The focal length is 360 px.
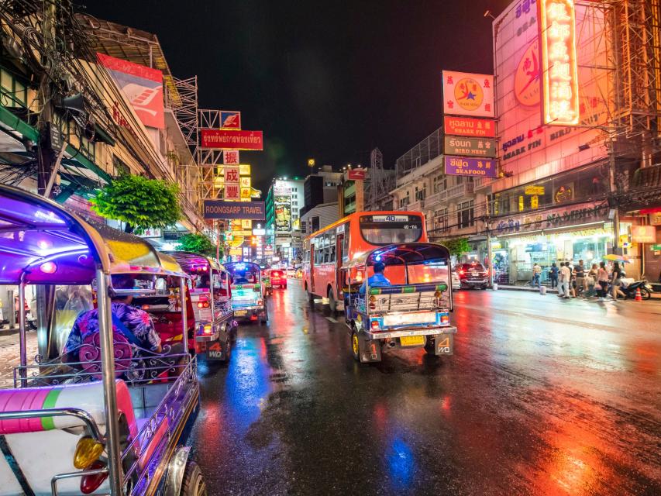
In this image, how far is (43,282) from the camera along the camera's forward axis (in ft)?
12.2

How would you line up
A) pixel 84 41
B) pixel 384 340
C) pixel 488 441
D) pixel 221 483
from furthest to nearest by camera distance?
pixel 84 41, pixel 384 340, pixel 488 441, pixel 221 483

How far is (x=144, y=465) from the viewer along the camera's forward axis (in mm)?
2202

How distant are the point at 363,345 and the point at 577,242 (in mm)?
23207

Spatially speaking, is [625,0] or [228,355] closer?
[228,355]

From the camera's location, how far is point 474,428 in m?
4.26

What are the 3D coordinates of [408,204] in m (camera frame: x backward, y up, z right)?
(-45.18, 5.42, 9.82)

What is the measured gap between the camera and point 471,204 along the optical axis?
111 ft

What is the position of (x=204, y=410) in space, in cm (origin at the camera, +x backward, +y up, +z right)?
(-503, -231, -179)

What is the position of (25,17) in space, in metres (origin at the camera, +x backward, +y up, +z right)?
(-8.03, 5.30, -7.01)

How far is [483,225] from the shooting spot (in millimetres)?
31783

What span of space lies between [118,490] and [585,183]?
27260 mm

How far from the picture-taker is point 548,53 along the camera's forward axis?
62.3 ft

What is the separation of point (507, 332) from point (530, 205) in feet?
66.6

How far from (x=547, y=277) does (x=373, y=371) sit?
952 inches

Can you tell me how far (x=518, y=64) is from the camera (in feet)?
90.2

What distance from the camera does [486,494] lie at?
3.07 metres

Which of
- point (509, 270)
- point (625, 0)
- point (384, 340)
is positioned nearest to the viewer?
point (384, 340)

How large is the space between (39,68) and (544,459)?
11329 mm

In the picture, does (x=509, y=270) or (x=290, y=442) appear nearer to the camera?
(x=290, y=442)

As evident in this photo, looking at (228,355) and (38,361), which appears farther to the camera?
(228,355)

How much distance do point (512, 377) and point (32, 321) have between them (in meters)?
13.7

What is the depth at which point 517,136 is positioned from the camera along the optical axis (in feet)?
92.0
